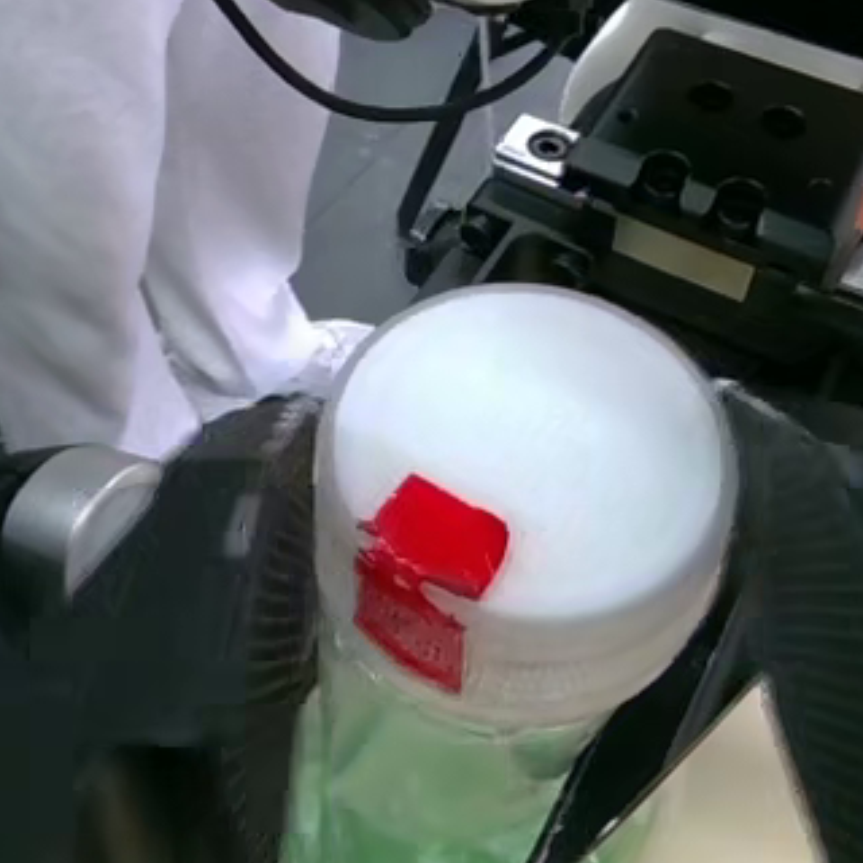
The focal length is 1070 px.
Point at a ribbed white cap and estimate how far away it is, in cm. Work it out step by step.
Pixel: (535, 405)
Endpoints: (527, 287), (527, 724)
Apparent span = 724 - 287 = 437 px
True span ≈ 4.1 cm
Distance = focal length · true span / apparent span = 1070 · 4.1 / 437 = 10.0 cm
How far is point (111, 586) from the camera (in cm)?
7.0
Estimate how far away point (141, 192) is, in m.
0.677
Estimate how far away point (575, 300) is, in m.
0.106
